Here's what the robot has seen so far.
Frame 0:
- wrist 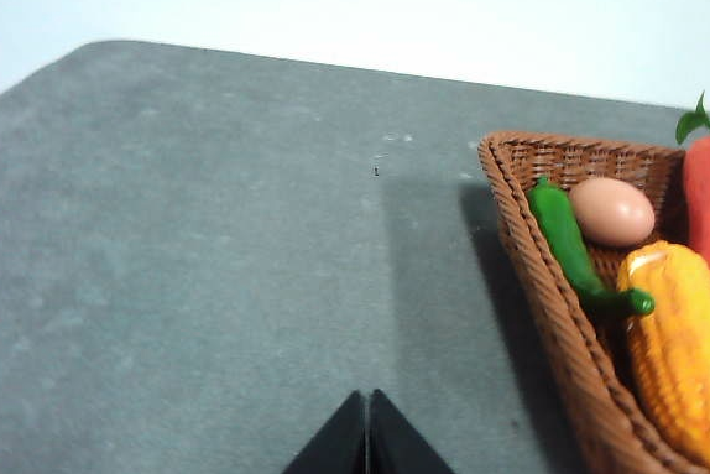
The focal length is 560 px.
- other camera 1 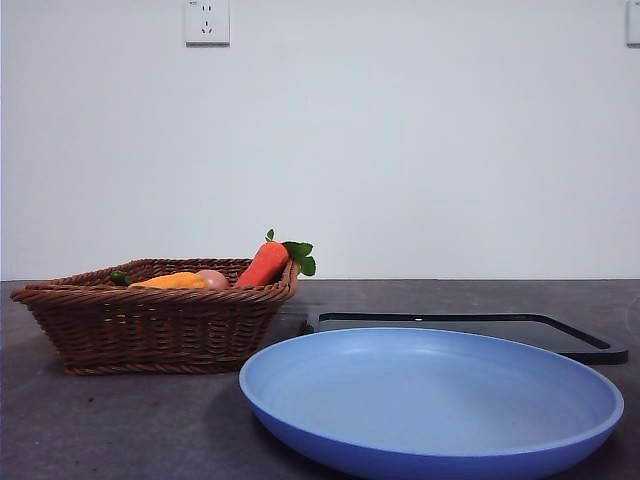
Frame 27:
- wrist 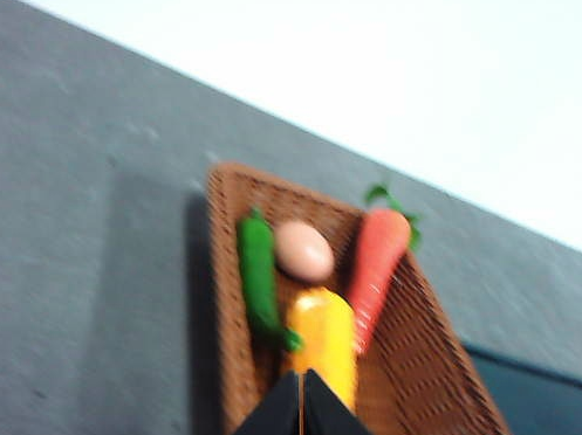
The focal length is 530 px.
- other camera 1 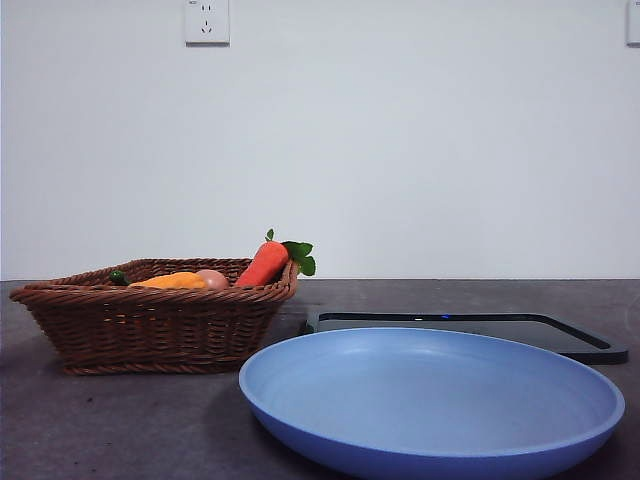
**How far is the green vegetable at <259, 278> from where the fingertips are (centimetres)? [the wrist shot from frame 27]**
around 25.9 cm

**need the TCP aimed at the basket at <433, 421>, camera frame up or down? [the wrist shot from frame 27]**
down

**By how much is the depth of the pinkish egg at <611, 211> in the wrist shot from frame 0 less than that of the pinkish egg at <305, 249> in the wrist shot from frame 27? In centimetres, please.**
5.6 cm

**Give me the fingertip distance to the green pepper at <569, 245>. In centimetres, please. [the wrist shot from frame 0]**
around 25.1 cm

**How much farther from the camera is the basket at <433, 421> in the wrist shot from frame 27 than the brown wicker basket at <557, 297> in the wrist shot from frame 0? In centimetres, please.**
12.1 cm

